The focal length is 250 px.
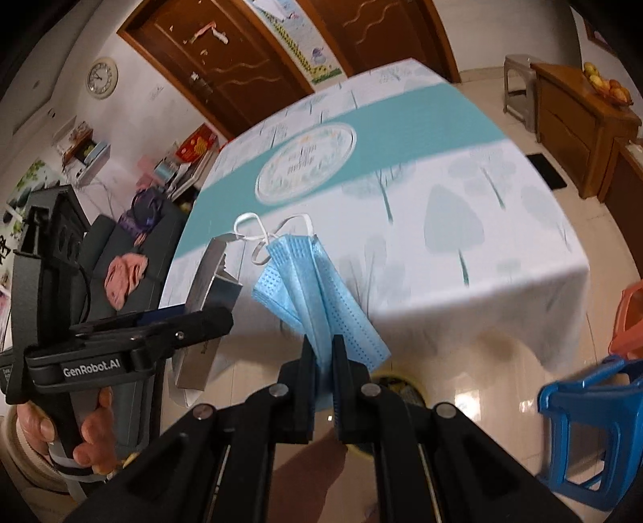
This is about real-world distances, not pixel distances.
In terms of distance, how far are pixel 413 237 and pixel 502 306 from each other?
4.19 inches

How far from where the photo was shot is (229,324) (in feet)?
0.475

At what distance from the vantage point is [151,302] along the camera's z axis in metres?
1.359

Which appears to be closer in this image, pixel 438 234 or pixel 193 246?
pixel 438 234

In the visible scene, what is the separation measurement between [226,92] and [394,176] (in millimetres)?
2283

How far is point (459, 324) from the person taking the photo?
0.664 ft

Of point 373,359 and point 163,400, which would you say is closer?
point 373,359

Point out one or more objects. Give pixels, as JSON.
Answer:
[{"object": "blue face mask", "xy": [314, 290]}]

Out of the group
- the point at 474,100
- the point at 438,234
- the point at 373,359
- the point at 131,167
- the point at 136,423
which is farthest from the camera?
the point at 131,167

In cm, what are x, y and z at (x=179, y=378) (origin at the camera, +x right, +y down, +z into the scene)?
(-9.6, 6.8, 13.6)

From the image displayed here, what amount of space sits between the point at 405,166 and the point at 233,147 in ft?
1.951

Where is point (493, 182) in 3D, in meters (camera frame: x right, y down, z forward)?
(0.177, -0.098, 0.196)

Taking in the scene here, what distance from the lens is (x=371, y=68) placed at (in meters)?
1.485

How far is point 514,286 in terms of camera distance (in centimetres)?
15.4

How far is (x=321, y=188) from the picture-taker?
0.322 meters

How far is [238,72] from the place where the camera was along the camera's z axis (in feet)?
4.874

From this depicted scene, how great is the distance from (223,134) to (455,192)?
230.7cm

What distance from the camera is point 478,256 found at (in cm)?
17.9
